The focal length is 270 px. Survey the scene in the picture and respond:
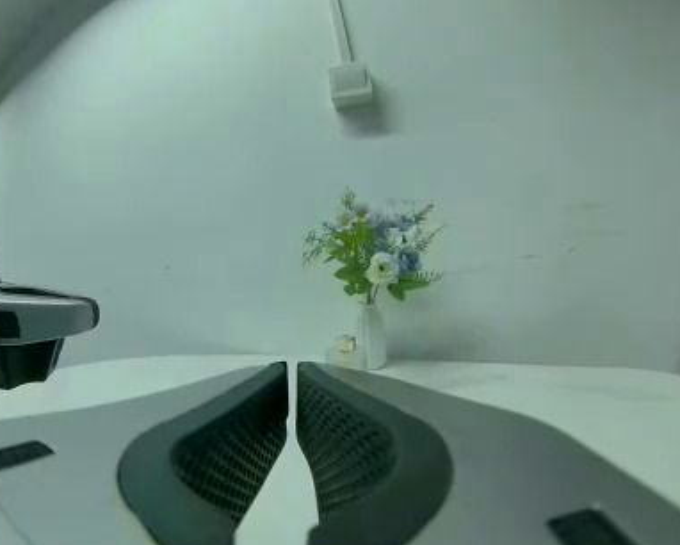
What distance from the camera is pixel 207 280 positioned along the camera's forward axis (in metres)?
0.626

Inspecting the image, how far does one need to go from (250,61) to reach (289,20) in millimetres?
157

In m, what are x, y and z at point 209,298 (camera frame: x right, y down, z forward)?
(-0.328, 0.073, 0.633)

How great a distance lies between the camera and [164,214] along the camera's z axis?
2.019ft

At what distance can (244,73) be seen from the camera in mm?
541

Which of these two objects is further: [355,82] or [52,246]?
[52,246]

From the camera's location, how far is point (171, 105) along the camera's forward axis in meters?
0.572

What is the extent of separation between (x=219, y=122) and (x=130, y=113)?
37.0 centimetres

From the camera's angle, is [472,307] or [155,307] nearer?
[472,307]

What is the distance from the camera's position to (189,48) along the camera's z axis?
0.542 metres

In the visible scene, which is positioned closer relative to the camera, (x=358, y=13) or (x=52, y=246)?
(x=358, y=13)

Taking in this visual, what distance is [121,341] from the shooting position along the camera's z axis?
69.3 cm

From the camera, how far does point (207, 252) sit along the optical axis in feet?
2.022

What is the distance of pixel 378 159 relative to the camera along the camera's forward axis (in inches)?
21.43

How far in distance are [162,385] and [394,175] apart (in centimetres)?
67.2

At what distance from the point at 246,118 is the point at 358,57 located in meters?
0.310

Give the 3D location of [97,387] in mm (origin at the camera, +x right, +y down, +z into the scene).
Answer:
(-502, 274, 425)

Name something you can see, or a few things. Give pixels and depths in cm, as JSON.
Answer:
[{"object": "small bottle", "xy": [346, 349], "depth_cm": 43.5}]
